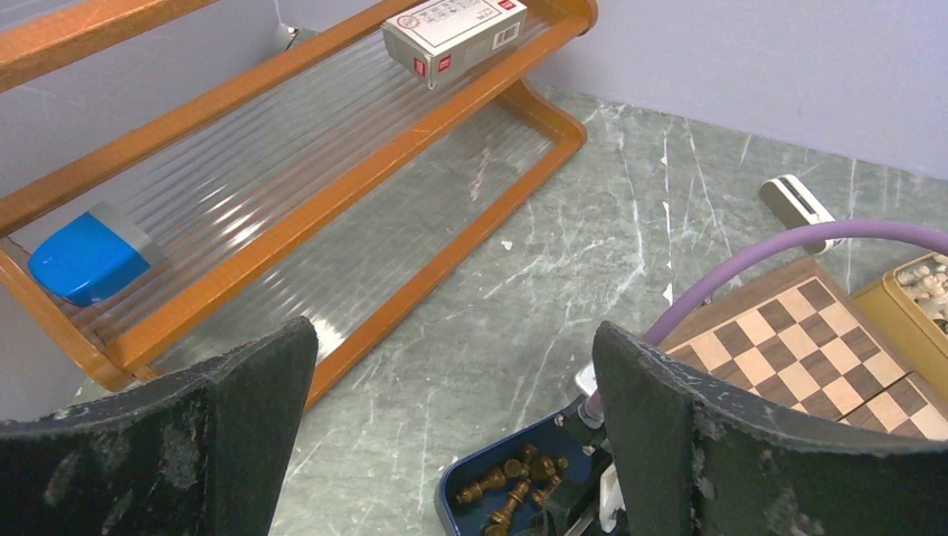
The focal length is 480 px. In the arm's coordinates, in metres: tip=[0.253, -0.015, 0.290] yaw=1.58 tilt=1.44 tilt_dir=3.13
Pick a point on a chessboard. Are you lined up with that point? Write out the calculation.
Chessboard: pixel (785, 340)
Going straight down, the gripper lands at: (414, 473)
Error right in the picture: about 0.350 m
Error up in the picture: about 0.128 m
Picture right, in the arm's axes = (cos(yaw), sin(yaw)) = (cos(1.58), sin(1.58)) = (-0.009, 1.000)
Picture up, in the arm's axes = (-sin(yaw), cos(yaw)) = (-1.000, -0.009)
Move = error right * picture right + error up * picture up = 0.350 * (-0.009, 1.000) + 0.128 * (-1.000, -0.009) = (-0.131, 0.349) m
New position = tip + move = (0.253, -0.015) + (-0.131, 0.349) = (0.122, 0.334) m
Length of the move = sqrt((-0.131)^2 + 0.349^2) = 0.373 m
Lined up (within 0.02 m)? 0.373 >= 0.02, so no
